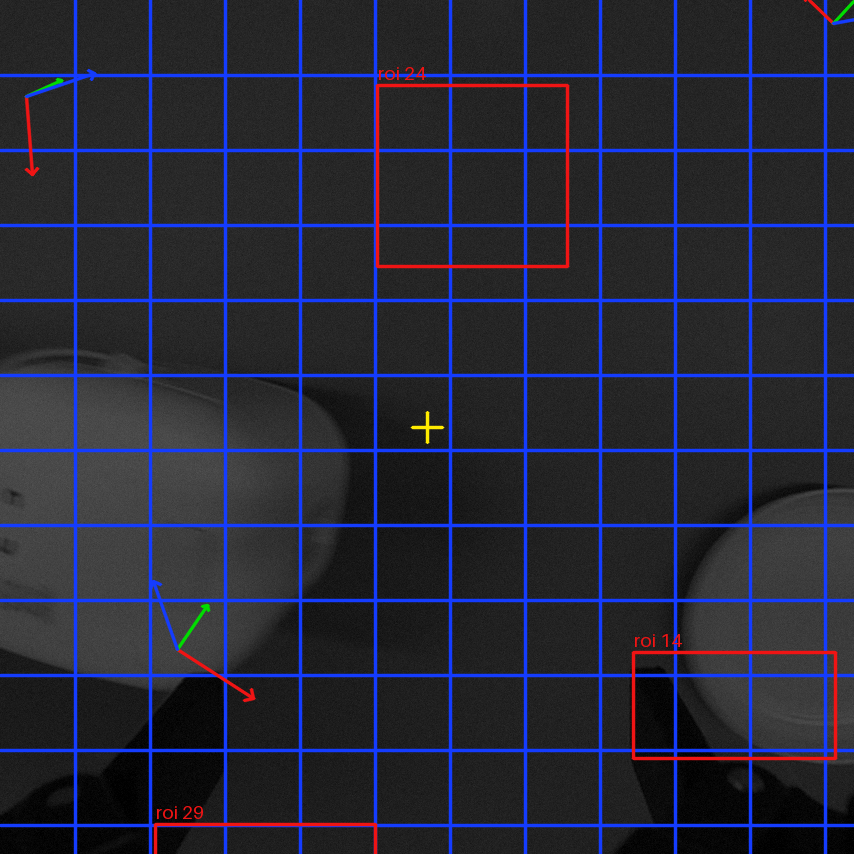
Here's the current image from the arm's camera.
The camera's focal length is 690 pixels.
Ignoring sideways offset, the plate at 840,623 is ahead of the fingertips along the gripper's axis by 315 mm.
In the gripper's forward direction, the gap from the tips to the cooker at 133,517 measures 184 mm.
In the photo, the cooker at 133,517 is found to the left of the gripper.
